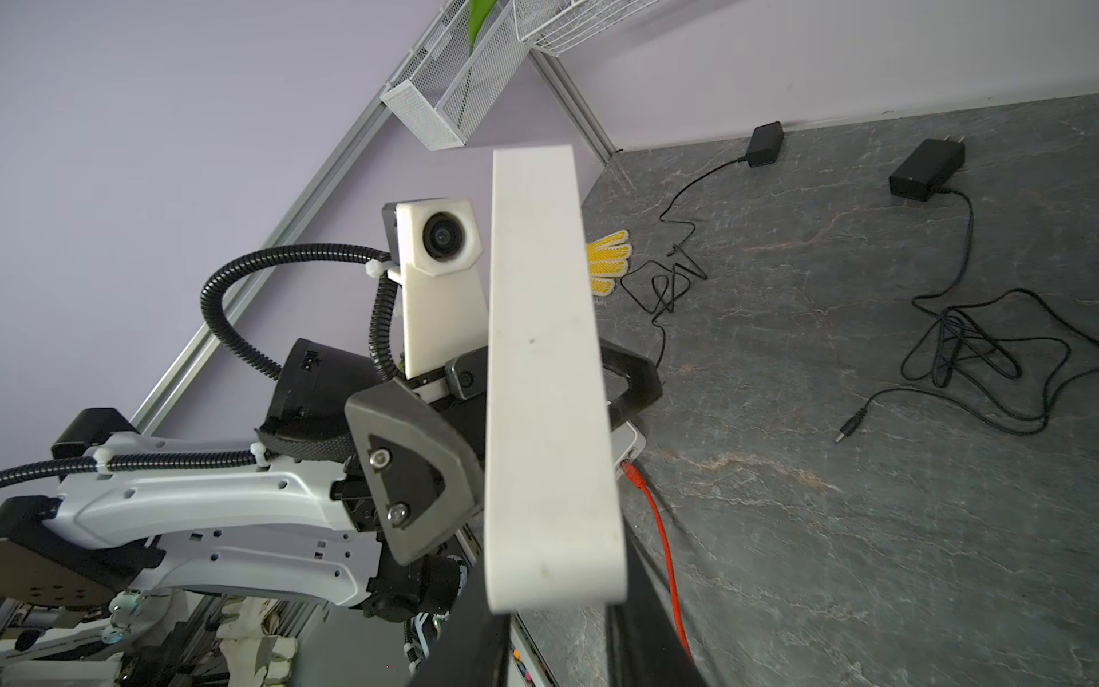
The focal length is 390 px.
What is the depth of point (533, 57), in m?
0.740
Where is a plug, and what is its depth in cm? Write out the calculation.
Location: (936, 158)
Opposite edges: (913, 151), (944, 182)
Span in pixels = √((944 − 913)² + (182 − 151)²) = 44 px
Real span ≈ 4.1 cm
Distance = focal length × real span / span in pixels = 390 × 4.1 / 44 = 36.3 cm
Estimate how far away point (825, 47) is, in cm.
46.9
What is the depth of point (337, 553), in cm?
39.5
